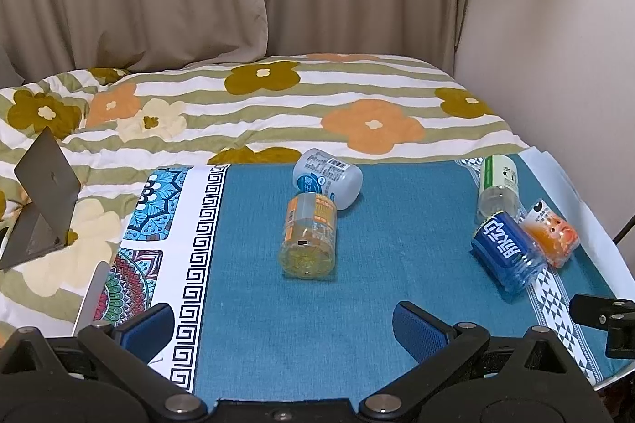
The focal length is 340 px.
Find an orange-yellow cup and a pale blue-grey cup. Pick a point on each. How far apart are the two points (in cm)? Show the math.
Orange-yellow cup: pixel (309, 235), depth ~ 34.2 cm
Pale blue-grey cup: pixel (327, 180), depth ~ 40.9 cm
Gap across the image ~ 7.1 cm
Depth gap = 40.9 - 34.2 = 6.7 cm
Distance = sqrt(gap across the image**2 + depth gap**2) = sqrt(7.1**2 + 6.7**2) = 9.8 cm
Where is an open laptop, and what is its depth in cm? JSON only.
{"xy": [44, 198], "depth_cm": 60.8}
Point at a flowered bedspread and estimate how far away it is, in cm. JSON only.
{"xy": [244, 103], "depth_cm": 101.8}
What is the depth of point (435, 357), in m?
0.077
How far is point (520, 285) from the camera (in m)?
0.315
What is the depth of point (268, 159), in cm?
83.4
